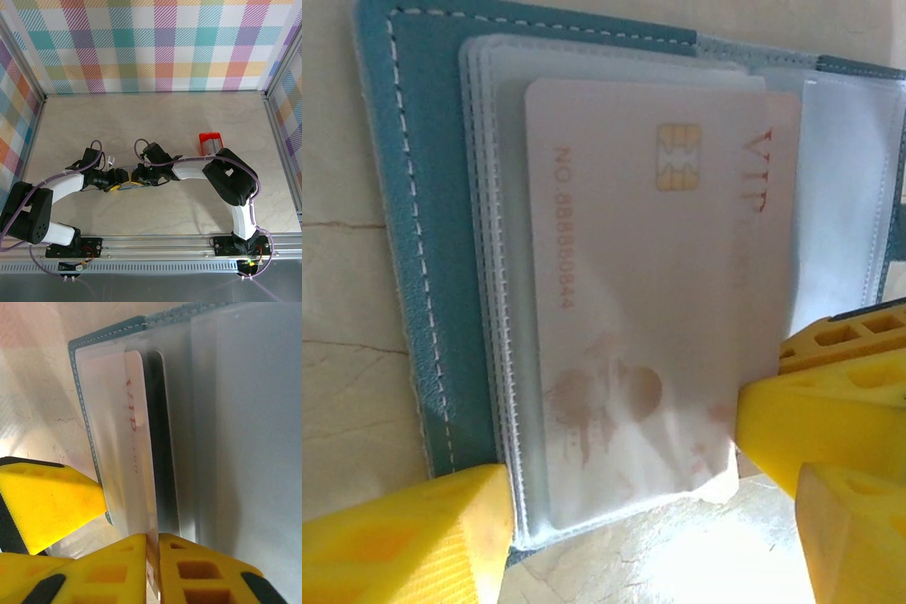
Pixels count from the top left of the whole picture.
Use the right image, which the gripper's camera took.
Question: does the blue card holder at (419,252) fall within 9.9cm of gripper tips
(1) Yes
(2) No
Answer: 1

